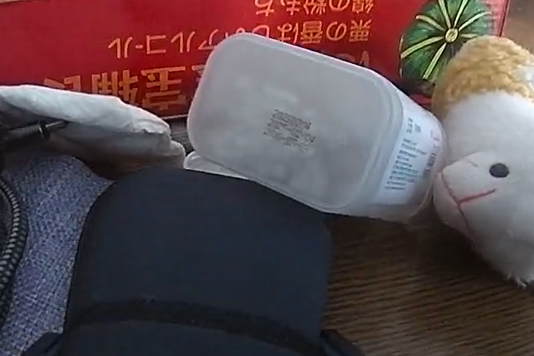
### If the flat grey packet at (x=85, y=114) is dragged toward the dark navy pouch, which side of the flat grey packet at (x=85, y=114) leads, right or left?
right

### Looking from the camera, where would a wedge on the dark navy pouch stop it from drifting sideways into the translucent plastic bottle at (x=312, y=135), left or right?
right

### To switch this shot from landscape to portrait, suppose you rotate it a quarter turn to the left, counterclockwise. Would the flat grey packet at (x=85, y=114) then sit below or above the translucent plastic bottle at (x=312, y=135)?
below

